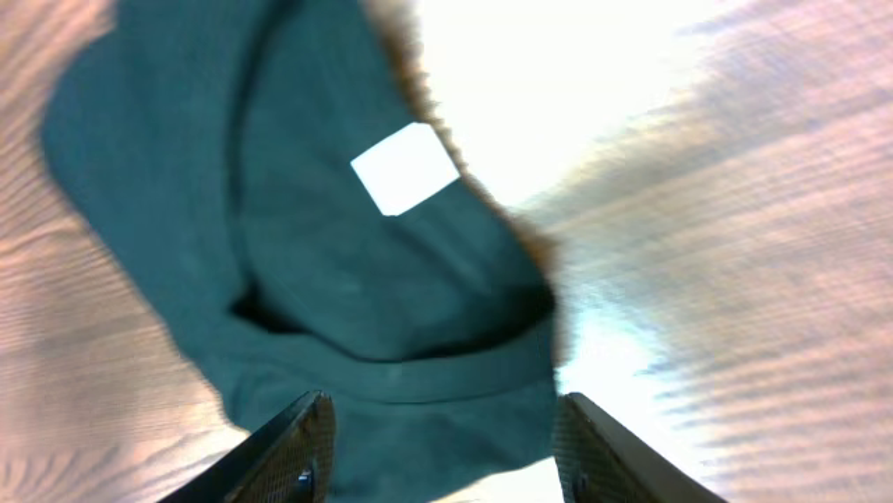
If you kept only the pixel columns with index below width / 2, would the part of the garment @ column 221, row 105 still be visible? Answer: yes
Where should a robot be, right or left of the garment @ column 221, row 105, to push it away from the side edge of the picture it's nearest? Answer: left
